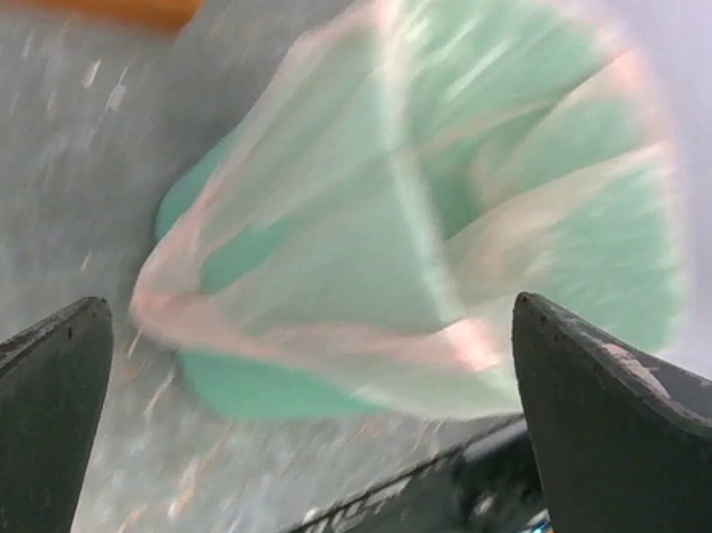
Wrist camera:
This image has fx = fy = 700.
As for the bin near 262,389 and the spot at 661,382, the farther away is the bin near 262,389.
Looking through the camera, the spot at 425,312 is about 27.5cm away.
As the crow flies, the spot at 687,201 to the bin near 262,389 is 63.0cm.
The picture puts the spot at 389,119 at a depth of 27.8cm.
